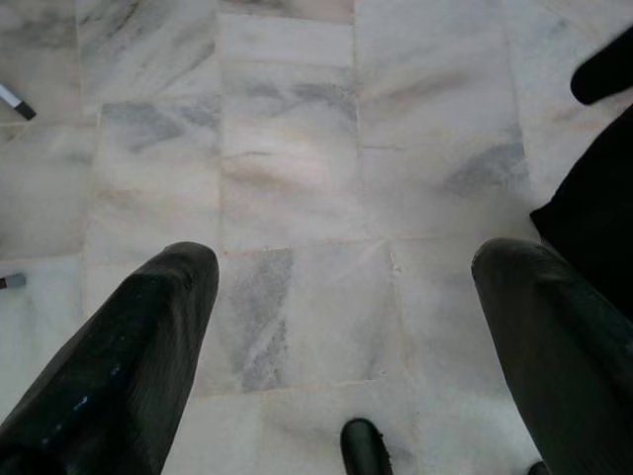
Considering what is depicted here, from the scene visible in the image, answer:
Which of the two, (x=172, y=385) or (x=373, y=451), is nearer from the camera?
(x=172, y=385)

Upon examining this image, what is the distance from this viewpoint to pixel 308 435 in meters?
0.650

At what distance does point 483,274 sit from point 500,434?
666mm

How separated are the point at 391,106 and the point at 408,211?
23.1 centimetres

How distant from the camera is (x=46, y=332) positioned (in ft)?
2.384

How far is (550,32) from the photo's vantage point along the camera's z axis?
33.83 inches

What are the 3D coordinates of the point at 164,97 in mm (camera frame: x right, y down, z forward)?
(-334, -301, 854)

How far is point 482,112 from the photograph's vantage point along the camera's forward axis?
813 millimetres

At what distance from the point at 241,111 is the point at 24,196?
47.9 cm

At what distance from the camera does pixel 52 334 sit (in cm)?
72.4

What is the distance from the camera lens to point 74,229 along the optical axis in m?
0.785

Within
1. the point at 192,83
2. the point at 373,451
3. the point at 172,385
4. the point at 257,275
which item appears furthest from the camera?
the point at 192,83

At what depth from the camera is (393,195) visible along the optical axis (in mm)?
765

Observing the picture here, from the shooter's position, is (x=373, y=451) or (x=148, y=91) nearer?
(x=373, y=451)

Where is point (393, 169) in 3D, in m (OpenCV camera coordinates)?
(0.141, -0.132, 0.780)

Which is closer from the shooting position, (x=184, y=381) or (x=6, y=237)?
(x=184, y=381)

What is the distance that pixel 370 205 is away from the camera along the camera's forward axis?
0.760m

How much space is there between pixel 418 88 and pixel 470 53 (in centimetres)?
14.3

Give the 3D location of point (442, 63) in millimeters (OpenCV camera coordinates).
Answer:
(259, -370, 848)

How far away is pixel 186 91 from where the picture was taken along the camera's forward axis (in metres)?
0.855

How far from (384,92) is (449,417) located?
0.625 m

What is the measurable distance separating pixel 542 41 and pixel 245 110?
651mm

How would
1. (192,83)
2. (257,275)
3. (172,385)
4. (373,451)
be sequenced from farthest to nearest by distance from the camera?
1. (192,83)
2. (257,275)
3. (373,451)
4. (172,385)
